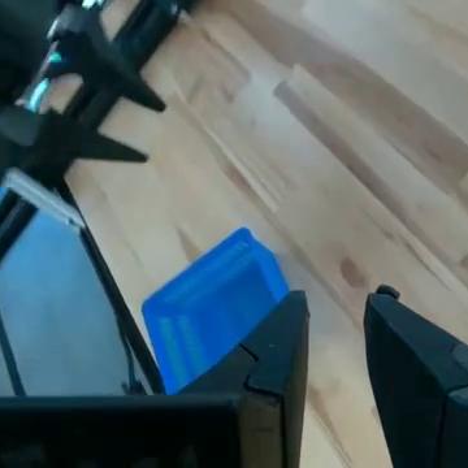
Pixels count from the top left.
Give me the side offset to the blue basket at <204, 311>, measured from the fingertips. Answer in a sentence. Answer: Taken left-right from the claw, the blue basket at <204, 311> is located 11.3 cm to the left.
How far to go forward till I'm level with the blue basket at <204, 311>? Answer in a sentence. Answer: The blue basket at <204, 311> lies ahead of the gripper tips, along the gripper axis, by 31.2 cm.
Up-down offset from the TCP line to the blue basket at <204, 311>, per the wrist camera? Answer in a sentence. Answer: The gripper's vertical error to the blue basket at <204, 311>, expressed in its own frame, is 18.5 cm down.
